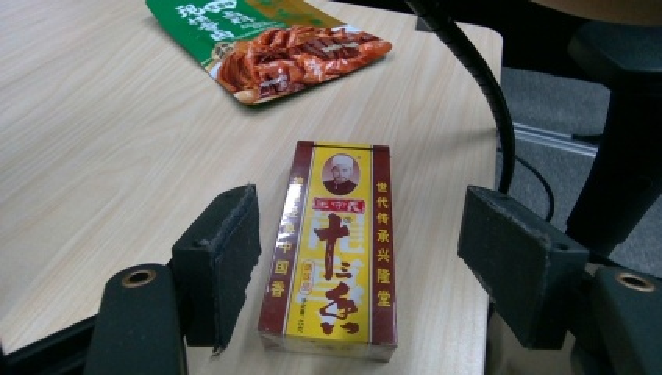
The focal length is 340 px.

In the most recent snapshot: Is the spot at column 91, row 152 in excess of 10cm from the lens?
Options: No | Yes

Yes

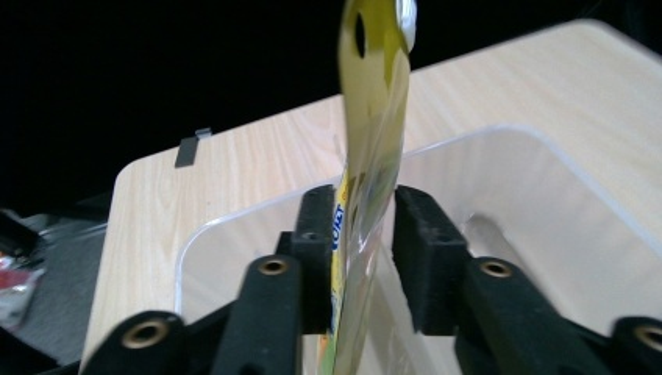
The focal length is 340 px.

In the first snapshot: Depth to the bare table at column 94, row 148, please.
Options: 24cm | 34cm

24cm

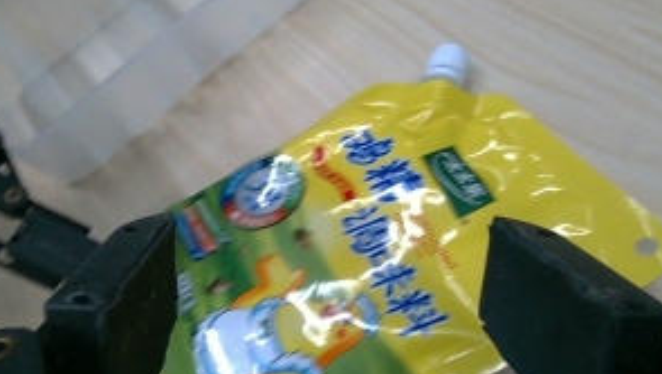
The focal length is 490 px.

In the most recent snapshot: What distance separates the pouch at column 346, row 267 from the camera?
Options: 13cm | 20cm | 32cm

20cm

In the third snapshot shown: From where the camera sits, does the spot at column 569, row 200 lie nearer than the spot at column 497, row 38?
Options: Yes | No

Yes

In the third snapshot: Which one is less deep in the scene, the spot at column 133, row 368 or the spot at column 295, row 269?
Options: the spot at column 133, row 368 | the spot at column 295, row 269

the spot at column 133, row 368

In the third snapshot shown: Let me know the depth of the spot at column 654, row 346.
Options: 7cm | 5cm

7cm

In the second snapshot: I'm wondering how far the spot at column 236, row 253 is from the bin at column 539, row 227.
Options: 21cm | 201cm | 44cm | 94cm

21cm

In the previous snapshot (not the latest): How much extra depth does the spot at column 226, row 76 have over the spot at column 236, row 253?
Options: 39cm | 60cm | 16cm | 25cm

60cm

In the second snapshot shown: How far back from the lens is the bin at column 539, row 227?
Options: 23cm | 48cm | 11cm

23cm

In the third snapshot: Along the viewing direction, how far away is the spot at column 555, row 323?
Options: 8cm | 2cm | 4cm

8cm

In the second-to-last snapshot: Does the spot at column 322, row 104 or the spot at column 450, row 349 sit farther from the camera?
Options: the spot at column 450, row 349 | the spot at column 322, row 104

the spot at column 322, row 104

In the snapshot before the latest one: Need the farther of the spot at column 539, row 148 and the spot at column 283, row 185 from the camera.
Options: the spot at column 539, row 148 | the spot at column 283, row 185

the spot at column 283, row 185

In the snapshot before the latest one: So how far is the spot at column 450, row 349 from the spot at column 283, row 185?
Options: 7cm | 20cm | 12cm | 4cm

20cm

